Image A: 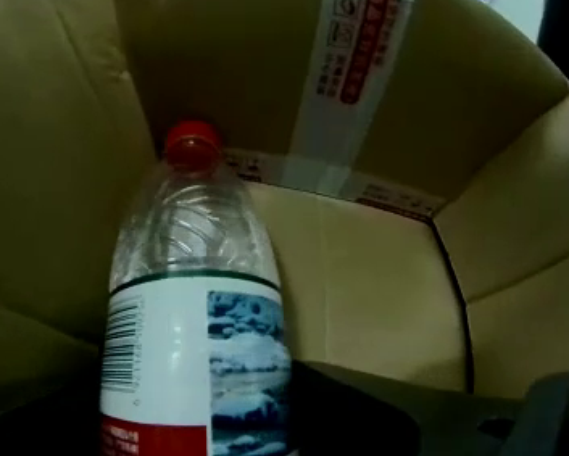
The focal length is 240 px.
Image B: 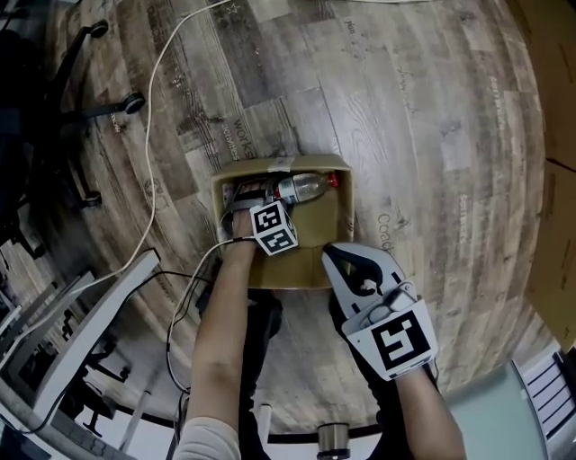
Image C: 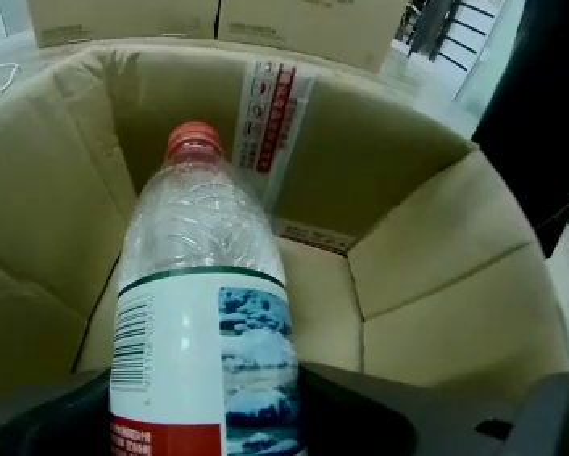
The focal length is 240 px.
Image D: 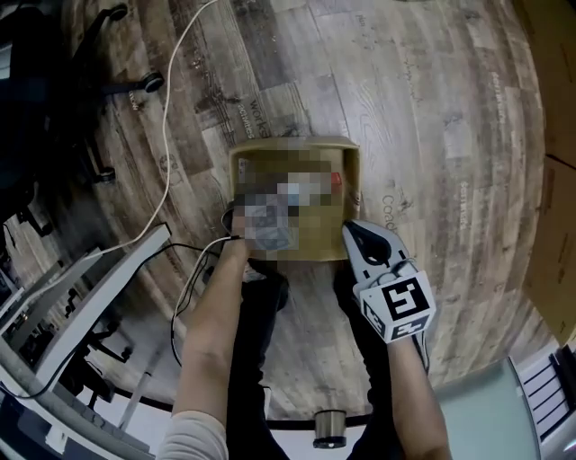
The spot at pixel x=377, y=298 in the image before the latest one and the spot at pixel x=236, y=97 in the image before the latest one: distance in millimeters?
Close to 190 mm.
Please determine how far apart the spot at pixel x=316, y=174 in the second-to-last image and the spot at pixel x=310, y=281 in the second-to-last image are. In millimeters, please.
They're about 98 mm apart.
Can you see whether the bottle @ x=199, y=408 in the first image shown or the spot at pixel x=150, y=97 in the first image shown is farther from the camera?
It's the spot at pixel x=150, y=97 in the first image shown.
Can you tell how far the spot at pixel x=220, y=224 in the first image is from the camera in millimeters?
Its depth is about 95 mm.
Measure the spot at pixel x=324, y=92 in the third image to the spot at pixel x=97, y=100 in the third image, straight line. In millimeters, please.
~149 mm
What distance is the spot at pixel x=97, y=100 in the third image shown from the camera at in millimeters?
123 mm from the camera.
